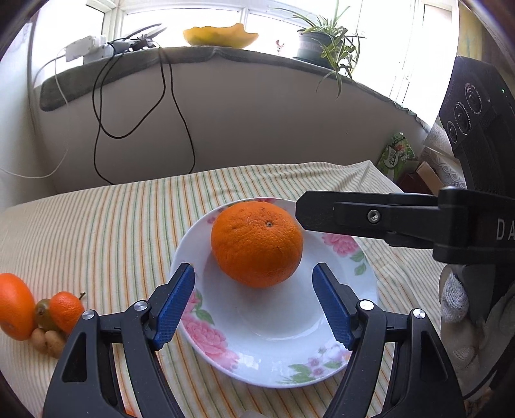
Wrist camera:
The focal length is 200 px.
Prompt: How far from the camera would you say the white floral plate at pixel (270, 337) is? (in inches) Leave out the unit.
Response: 5.2

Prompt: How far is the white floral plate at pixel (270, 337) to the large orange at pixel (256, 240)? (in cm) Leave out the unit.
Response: 8.0

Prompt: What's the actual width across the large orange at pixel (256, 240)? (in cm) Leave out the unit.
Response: 6.9

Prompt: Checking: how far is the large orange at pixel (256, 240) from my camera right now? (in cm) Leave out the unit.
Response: 13.1

